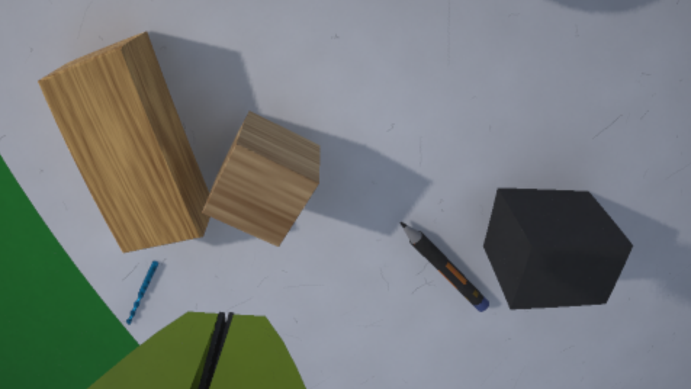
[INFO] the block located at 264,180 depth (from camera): 0.199m
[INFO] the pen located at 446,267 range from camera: 0.268m
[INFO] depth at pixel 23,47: 0.195m
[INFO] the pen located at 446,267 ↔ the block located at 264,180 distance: 0.127m
